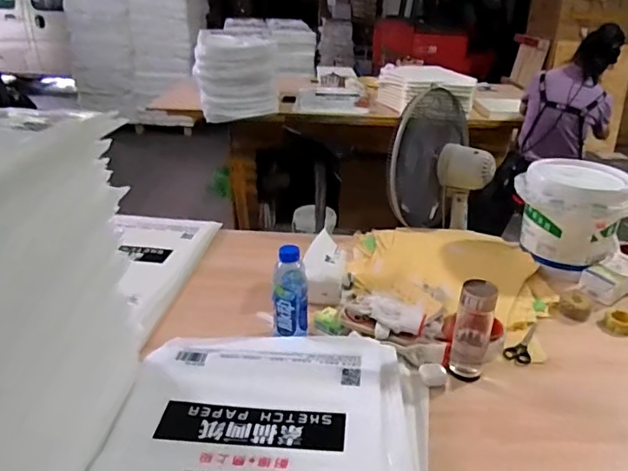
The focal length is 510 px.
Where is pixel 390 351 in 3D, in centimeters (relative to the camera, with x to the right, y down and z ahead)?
(14.0, 21.2, 91.9)

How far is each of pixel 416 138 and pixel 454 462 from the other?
96.2 centimetres

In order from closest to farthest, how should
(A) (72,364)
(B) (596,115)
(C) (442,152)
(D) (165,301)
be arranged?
(A) (72,364) < (D) (165,301) < (C) (442,152) < (B) (596,115)

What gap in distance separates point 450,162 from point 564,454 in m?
0.85

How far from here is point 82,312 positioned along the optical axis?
66.4 centimetres

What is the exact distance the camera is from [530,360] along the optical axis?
3.146ft

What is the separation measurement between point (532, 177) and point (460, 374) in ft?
1.84

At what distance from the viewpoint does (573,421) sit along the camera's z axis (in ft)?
2.67

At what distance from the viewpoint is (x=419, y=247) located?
128.7cm

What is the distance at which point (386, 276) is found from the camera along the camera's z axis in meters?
1.18

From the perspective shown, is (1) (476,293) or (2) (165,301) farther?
(2) (165,301)

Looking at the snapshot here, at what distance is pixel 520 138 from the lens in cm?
230.8

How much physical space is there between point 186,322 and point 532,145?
1787mm

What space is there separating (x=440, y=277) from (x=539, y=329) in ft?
0.79

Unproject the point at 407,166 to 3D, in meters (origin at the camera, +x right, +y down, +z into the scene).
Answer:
(0.280, -0.206, 1.497)

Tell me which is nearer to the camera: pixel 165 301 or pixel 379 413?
pixel 379 413

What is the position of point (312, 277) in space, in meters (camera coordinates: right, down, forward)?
(-0.003, 0.091, 1.099)

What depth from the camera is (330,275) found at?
111.9 cm

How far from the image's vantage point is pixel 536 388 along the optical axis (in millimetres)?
894

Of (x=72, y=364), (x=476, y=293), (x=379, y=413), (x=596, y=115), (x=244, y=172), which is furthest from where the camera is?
(x=244, y=172)

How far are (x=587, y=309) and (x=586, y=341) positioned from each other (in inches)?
3.50

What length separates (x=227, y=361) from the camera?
0.88 meters

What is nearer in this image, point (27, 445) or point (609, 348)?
point (27, 445)
